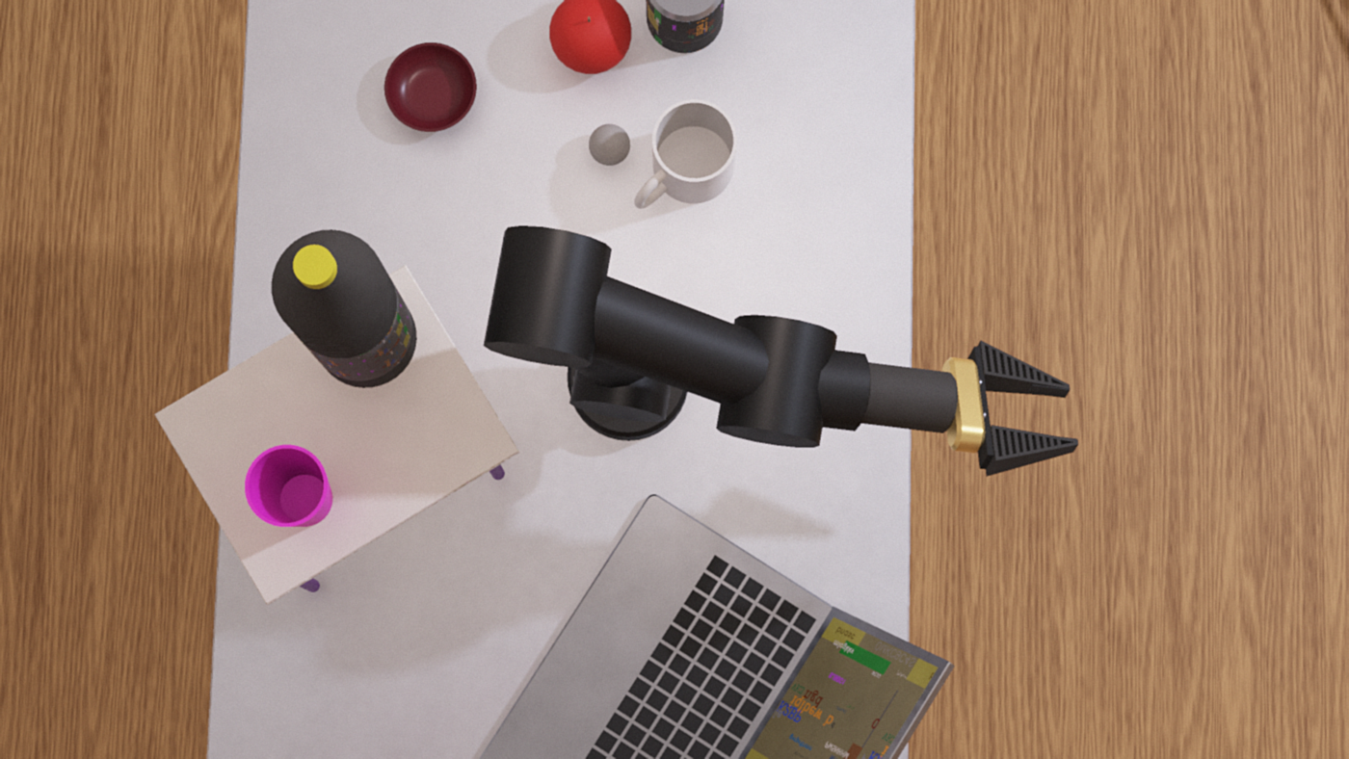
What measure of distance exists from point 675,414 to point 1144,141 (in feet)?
4.102

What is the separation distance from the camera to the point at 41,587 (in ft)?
10.310

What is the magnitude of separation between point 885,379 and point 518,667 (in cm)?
47.6

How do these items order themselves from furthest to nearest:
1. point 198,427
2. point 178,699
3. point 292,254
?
point 178,699
point 198,427
point 292,254

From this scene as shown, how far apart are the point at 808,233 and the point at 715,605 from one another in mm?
365

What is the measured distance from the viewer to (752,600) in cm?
221.2

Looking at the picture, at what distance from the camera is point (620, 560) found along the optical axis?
2217 mm

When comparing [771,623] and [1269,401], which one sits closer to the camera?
[771,623]

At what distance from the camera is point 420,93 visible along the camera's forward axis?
2293 millimetres

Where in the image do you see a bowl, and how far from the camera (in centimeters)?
(430,87), 229.4 centimeters

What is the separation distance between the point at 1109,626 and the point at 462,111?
129.2 cm

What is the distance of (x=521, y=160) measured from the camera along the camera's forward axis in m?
2.288

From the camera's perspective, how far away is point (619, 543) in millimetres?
2220

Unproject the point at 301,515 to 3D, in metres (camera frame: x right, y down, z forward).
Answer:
(-0.318, 0.116, 2.039)

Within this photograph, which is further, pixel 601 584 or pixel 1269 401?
pixel 1269 401

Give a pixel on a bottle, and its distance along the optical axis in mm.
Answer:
(344, 307), 1805 mm

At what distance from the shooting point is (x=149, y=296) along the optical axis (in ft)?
10.509

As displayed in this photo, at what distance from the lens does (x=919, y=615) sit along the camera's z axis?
3.141 m

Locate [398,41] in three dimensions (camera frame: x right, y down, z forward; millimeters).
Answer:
(-265, -325, 2305)
